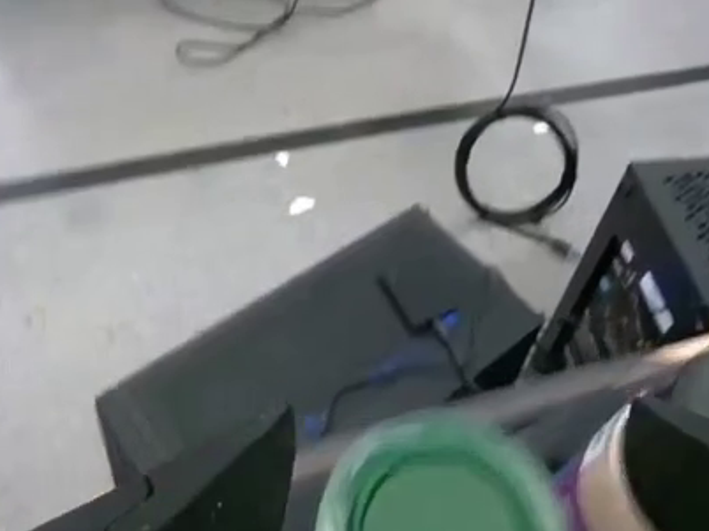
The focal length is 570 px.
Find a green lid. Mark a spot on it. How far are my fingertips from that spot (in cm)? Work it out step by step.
Where the fingertips would meet: at (458, 418), depth ~ 11.0 cm
Green lid: at (438, 523), depth ~ 9.5 cm
Ahead = object depth - fingertip depth = 9.5 - 11.0 = -1.5 cm
Right of the fingertips ~ -0.5 cm
Down from the fingertips ~ 1.5 cm
Total distance = sqrt(ahead**2 + right**2 + down**2) = sqrt((-1.5)**2 + (-0.5)**2 + 1.5**2) = 2.2 cm
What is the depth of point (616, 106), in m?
1.678
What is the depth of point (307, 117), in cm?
157.6
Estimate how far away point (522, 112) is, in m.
1.282
